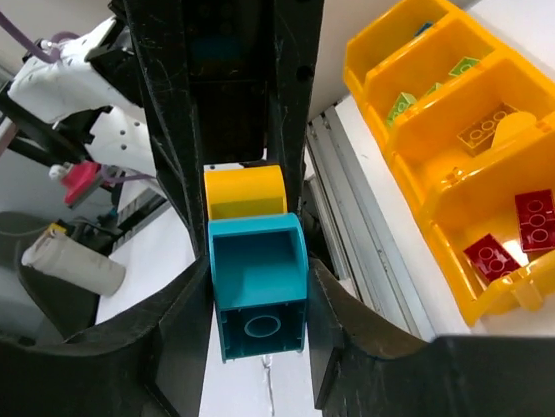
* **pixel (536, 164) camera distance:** 14.5 inches
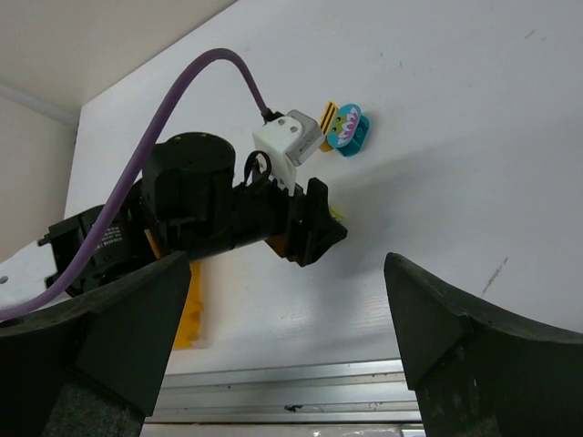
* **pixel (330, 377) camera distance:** 16.8 inches
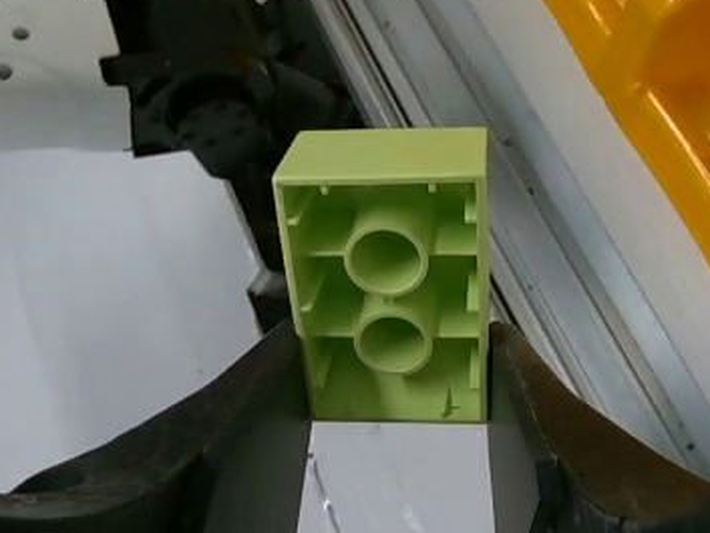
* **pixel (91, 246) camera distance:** 24.2 inches
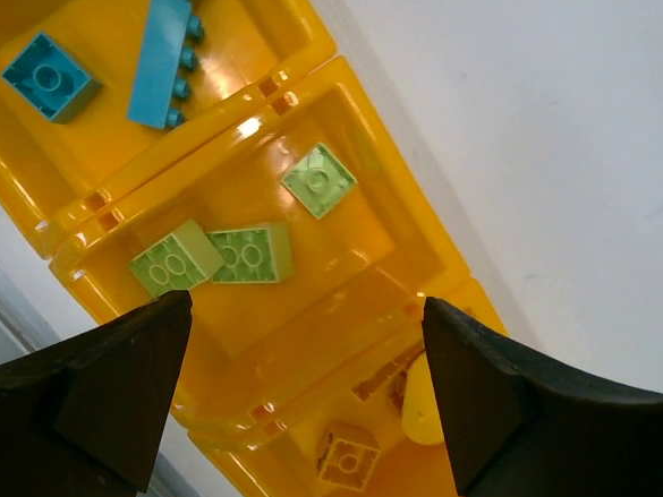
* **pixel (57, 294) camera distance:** 10.3 inches
